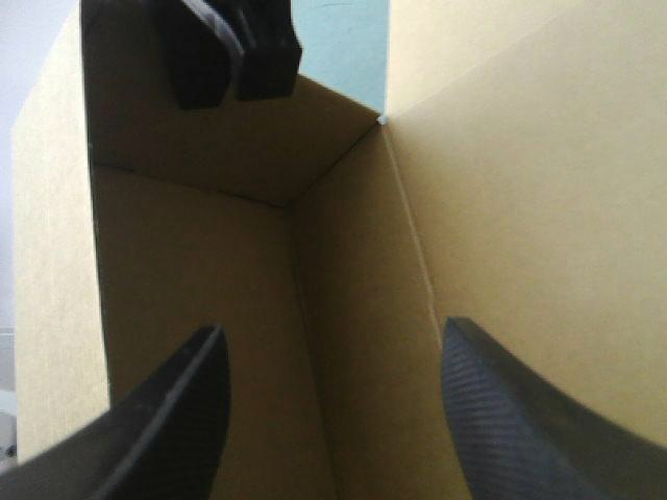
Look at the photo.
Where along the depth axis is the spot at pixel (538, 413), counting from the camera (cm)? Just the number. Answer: 7.8
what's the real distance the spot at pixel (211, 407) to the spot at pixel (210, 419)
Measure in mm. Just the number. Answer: 2
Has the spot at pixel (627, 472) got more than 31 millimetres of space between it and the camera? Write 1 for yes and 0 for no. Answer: 1
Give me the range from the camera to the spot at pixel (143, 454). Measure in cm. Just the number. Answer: 7.0
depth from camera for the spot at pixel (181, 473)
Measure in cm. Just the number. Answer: 8.6
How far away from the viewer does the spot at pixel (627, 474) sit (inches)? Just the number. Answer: 2.4
